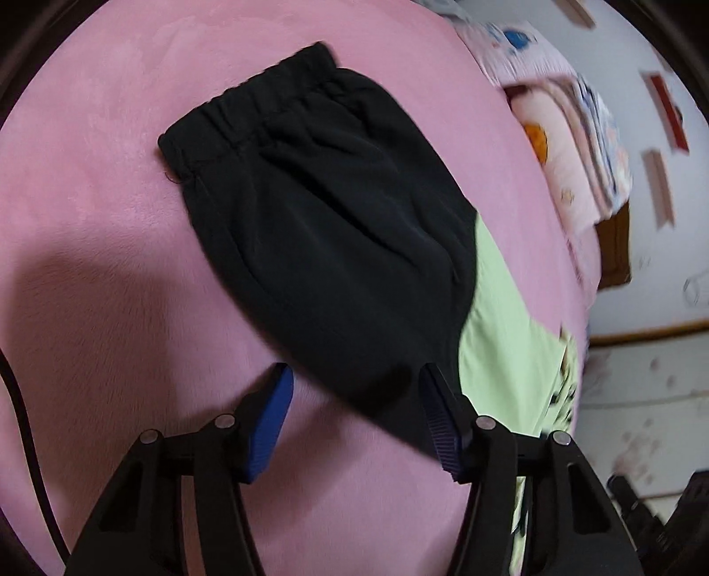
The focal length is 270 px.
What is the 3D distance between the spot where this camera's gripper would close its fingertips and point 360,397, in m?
0.022

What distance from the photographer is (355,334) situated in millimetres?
137

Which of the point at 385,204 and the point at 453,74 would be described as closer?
the point at 385,204

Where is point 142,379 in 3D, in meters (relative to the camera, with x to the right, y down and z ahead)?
(-0.085, 0.032, 0.084)

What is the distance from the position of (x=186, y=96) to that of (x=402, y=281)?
17.1 cm

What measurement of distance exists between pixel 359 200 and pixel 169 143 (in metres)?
0.106

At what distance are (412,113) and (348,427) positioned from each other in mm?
292

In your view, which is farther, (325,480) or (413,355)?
(413,355)

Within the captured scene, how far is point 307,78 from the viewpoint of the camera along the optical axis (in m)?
0.135

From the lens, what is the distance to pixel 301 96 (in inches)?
5.32

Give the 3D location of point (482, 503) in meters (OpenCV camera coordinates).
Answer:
(0.029, 0.046, 0.043)

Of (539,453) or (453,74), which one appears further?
(453,74)

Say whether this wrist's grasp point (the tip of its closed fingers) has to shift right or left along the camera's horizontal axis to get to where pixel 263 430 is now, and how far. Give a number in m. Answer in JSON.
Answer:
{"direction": "left", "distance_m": 0.029}

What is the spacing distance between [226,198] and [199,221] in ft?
0.053

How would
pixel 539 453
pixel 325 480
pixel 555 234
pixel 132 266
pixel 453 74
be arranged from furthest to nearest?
pixel 555 234 > pixel 453 74 > pixel 325 480 > pixel 132 266 > pixel 539 453

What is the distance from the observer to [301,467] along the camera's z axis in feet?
0.393

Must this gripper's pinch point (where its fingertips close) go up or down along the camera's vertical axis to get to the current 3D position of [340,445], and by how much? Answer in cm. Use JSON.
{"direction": "down", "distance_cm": 4.6}

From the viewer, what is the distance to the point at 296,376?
128mm

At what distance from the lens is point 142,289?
89mm

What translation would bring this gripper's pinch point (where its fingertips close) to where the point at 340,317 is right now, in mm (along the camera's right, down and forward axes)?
(-6, -26, 2)

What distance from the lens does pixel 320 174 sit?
134 mm

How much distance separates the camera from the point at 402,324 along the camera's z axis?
0.155 metres

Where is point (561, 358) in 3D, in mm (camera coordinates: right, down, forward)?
(292, 83, 297)

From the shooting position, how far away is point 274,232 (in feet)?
0.391

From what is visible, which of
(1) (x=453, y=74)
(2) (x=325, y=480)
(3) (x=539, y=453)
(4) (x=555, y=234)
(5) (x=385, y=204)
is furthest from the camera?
(4) (x=555, y=234)

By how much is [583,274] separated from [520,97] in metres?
0.989

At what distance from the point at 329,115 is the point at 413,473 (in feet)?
0.812
